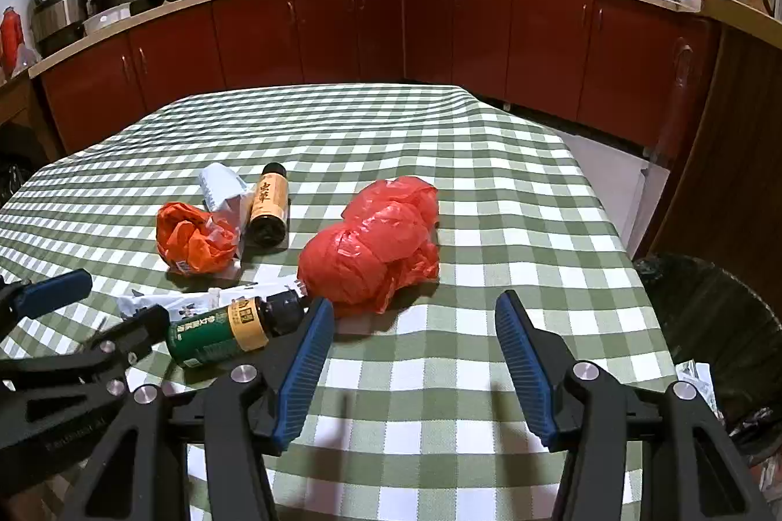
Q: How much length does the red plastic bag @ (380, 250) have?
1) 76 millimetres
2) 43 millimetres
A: 1
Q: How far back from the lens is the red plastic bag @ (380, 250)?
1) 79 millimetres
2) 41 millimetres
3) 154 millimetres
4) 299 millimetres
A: 3
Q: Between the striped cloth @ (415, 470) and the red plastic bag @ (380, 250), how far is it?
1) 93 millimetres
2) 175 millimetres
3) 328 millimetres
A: 1
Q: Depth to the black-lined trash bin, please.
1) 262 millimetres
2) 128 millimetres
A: 1
